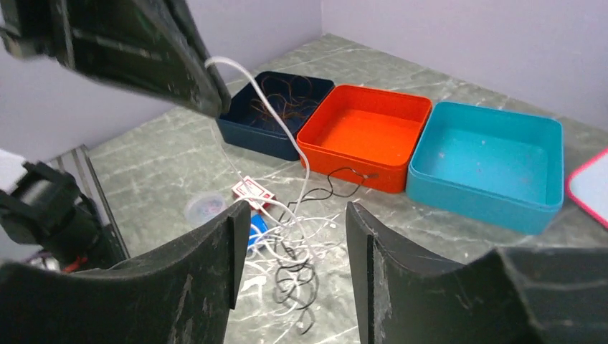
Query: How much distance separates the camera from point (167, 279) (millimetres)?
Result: About 64 millimetres
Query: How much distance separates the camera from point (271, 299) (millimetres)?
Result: About 389 millimetres
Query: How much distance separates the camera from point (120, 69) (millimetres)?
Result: About 172 millimetres
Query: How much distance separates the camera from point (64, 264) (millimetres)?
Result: About 445 millimetres
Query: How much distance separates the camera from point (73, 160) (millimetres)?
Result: About 648 millimetres
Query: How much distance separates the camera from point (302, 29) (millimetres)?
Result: About 895 millimetres
